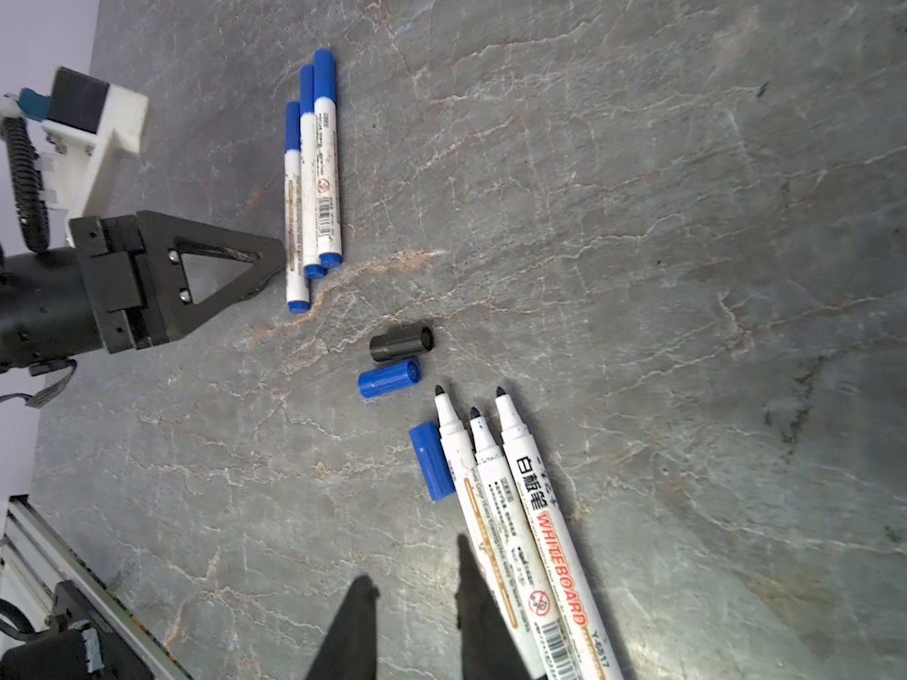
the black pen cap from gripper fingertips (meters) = 0.158
